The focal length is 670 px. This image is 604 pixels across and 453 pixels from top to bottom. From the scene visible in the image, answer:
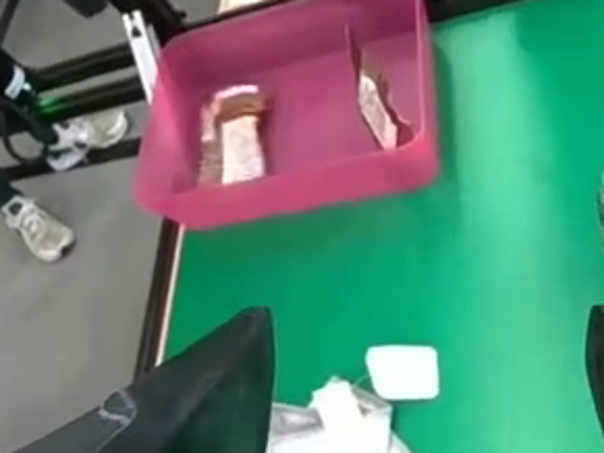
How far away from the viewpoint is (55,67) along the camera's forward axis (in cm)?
81.2

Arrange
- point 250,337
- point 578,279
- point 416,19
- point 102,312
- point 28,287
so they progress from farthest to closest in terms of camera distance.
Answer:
point 28,287, point 102,312, point 416,19, point 578,279, point 250,337

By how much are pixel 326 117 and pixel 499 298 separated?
232 mm

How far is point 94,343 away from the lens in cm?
171.4

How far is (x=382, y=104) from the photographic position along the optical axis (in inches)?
19.52

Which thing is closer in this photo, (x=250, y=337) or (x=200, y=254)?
(x=250, y=337)

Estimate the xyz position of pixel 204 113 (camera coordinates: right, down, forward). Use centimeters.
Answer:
(-9.1, -10.8, 66.3)

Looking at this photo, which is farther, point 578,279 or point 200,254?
point 200,254

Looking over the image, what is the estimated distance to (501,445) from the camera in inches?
16.44

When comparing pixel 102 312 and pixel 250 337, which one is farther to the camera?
pixel 102 312

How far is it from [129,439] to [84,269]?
1.88 metres

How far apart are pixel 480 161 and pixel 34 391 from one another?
59.44 inches

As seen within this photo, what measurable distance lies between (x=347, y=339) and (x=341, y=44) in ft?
0.92

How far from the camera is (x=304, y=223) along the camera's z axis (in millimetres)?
573

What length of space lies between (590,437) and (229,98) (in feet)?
1.39

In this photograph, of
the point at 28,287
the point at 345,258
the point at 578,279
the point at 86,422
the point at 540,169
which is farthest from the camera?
the point at 28,287

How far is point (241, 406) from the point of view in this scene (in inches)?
3.33

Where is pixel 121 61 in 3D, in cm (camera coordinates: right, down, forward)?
(-19.8, -18.3, 77.8)

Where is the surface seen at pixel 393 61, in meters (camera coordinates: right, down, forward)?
(0.082, -0.147, 0.595)

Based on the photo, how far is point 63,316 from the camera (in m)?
1.81

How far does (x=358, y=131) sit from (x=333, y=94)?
0.05m

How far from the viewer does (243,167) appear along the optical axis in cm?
60.0

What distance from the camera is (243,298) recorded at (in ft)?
1.85
